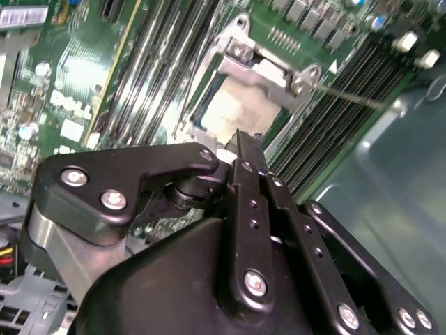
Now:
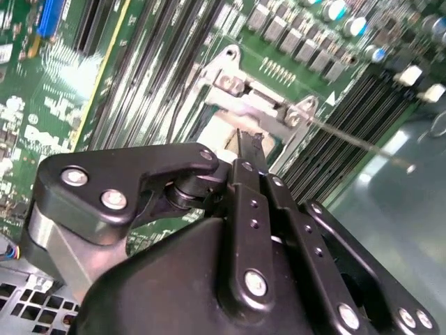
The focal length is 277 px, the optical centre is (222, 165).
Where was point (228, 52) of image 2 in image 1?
[238, 21]
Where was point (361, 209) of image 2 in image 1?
[361, 173]
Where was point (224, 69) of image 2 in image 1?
[234, 37]
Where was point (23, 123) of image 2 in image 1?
[49, 88]
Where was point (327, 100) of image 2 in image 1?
[329, 68]
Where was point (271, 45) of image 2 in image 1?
[278, 14]
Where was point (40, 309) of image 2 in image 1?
hidden
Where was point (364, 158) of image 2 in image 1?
[364, 124]
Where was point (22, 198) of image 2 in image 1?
hidden
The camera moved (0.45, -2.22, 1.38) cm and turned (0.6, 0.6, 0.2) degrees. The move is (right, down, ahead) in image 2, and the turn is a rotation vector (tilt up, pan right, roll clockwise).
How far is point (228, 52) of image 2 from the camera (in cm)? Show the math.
In image 1: (238, 21)
Lens distortion: small
With the camera's turn undone = (238, 21) rotated by (-0.6, -0.6, -0.2) degrees = (235, 25)
Parallax in y = 25 - 52 = -27 px
Pixels from centre = 25 - 165 = -140 px
Depth = (focal length * move down - pixels from centre * move ahead) / parallax = (277 * (-2.22) - (-140) * 1.38) / (-27) = (-614.94 - (-193.2)) / (-27) = -421.74 / (-27) = 15.6 cm
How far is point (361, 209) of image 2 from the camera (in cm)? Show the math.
In image 1: (361, 173)
Lens distortion: small
With the camera's turn undone = (361, 173) rotated by (-0.6, -0.6, -0.2) degrees = (357, 175)
Parallax in y = 175 - 209 = -34 px
Pixels from centre = 175 - 165 = 10 px
Depth = (focal length * move down - pixels from centre * move ahead) / parallax = (277 * (-2.22) - 10 * 1.38) / (-34) = (-614.94 - 13.8) / (-34) = -628.74 / (-34) = 18.5 cm
